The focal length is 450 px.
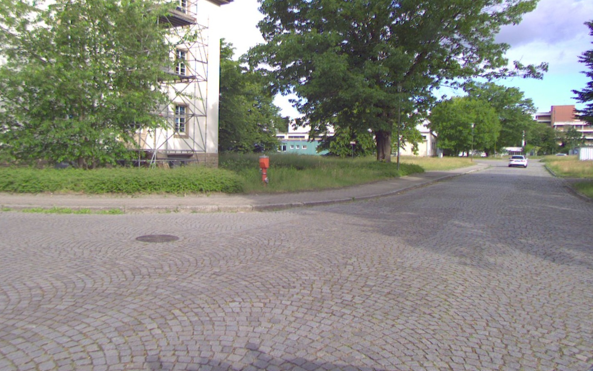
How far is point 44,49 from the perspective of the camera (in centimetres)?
1488

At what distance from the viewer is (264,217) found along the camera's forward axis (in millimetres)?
10686

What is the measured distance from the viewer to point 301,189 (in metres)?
15.9

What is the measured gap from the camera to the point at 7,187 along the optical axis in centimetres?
1265

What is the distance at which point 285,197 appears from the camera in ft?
47.0

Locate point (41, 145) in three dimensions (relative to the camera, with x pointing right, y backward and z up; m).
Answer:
(-9.92, -16.38, 1.48)

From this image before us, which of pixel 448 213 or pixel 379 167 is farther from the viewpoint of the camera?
pixel 379 167

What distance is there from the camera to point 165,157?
2727cm

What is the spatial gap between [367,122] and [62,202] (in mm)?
21280

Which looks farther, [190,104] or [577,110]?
[190,104]

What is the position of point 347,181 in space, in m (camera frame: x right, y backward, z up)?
(2.09, -19.38, 0.19)

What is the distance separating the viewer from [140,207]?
11311 millimetres

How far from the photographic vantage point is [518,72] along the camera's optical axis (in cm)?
2833

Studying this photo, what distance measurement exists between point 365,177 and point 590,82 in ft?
39.2

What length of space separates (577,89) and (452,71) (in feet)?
31.7

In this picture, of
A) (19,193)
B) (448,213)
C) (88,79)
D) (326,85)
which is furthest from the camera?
(326,85)

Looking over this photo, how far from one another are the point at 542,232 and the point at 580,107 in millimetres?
17471

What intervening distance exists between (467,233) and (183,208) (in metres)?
6.76

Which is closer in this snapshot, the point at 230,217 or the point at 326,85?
the point at 230,217

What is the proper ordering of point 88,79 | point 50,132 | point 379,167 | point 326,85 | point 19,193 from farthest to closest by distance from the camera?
point 379,167 → point 326,85 → point 88,79 → point 50,132 → point 19,193

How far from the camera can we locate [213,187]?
45.6 ft

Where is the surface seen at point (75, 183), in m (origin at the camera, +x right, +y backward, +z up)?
(-6.65, -12.81, 0.02)

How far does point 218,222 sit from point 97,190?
5.39 m
